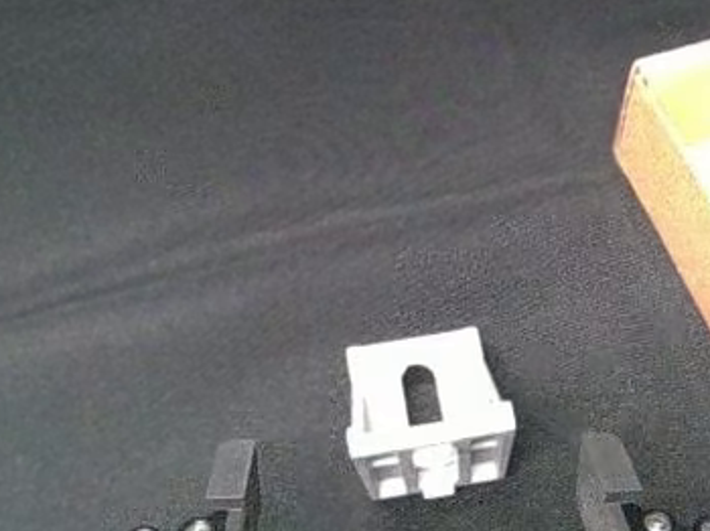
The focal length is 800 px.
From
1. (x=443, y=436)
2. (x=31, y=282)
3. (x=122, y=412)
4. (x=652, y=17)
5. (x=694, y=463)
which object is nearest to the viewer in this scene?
(x=443, y=436)

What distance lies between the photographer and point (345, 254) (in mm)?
239

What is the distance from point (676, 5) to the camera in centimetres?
27.4

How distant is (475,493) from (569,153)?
0.109 m

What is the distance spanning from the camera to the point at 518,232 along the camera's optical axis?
0.777 ft

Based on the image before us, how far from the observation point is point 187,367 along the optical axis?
22.7 centimetres

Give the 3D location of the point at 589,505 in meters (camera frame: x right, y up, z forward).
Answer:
(0.044, -0.045, 0.154)

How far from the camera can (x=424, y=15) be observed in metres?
0.283

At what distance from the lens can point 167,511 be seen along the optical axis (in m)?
0.209

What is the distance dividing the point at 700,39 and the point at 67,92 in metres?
0.223

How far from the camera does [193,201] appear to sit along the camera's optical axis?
0.832 feet

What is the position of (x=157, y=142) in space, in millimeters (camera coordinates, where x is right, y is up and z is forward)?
(-67, 42, 267)

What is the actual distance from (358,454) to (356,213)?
9.4cm

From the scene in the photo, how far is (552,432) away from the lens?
0.208 m

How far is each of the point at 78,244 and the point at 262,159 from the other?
0.064 meters

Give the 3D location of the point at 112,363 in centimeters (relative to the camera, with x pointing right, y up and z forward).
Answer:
(-6.9, -2.7, 23.0)

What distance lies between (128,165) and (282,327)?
3.22 inches

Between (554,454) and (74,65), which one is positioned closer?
(554,454)

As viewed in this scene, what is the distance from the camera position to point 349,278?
235 millimetres

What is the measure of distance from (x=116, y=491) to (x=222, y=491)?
78 mm

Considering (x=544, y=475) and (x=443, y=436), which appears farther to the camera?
(x=544, y=475)

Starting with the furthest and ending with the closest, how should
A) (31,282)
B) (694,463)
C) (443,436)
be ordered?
(31,282) > (694,463) > (443,436)

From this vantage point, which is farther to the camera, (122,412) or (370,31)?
(370,31)
